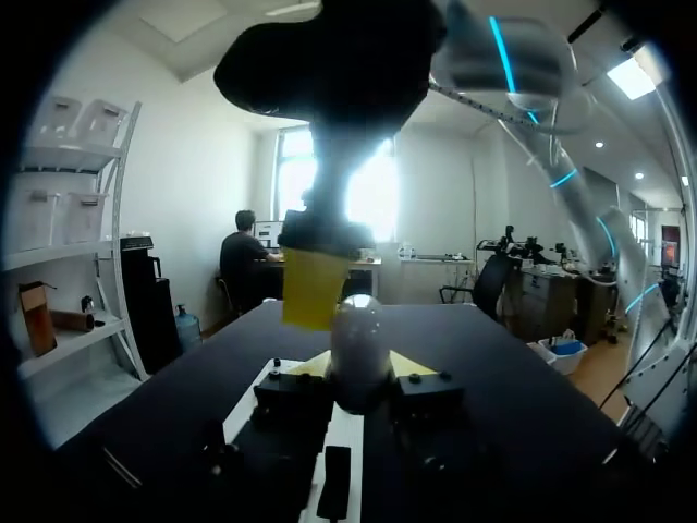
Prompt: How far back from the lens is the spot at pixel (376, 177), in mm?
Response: 2791 millimeters, roughly.

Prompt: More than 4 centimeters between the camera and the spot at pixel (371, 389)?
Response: yep

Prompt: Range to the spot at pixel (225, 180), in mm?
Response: 2267 millimeters or so.

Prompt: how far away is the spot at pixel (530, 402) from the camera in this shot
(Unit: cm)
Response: The depth is 20.2 centimeters.

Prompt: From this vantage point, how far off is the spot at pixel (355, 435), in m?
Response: I'd estimate 0.193 meters.

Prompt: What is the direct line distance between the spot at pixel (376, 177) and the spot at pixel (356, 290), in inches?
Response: Best guess: 58.7 inches.

